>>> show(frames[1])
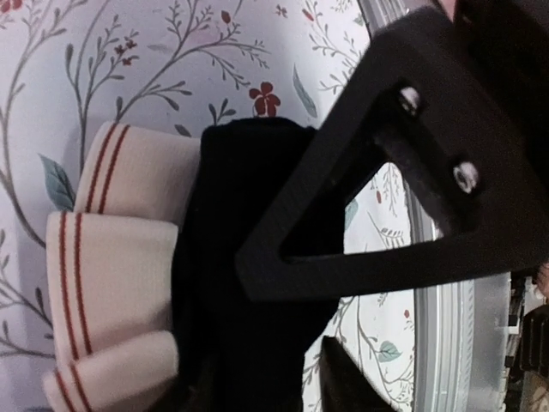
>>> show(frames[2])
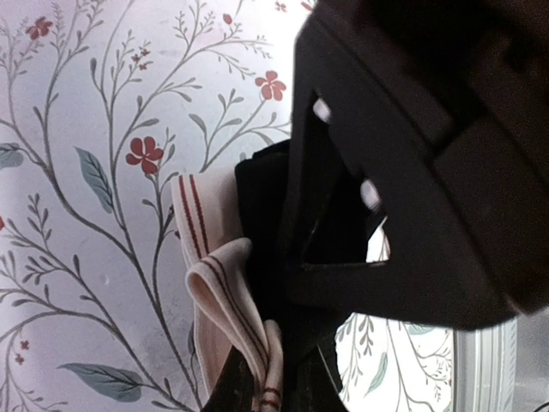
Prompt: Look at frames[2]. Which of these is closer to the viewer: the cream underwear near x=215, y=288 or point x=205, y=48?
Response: It looks like the cream underwear near x=215, y=288 is nearer.

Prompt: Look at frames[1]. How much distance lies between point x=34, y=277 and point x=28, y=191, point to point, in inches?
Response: I get 1.0 in.

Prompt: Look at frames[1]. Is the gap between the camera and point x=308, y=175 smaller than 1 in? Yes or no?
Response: No.

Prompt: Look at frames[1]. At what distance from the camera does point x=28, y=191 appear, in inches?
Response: Around 2.7 in.

